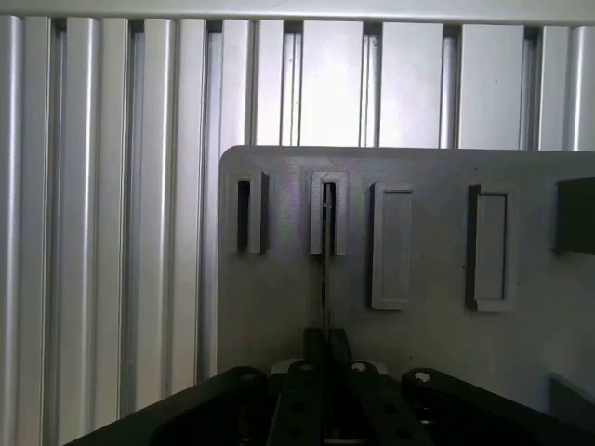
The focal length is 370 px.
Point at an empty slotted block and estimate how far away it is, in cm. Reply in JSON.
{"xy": [247, 215], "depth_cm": 15.8}
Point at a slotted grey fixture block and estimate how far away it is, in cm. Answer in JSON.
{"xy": [328, 215], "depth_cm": 15.4}
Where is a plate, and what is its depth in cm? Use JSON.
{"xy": [279, 316], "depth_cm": 17.6}
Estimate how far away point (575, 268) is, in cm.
17.2
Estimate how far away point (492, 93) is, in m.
0.180
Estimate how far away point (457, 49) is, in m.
0.182
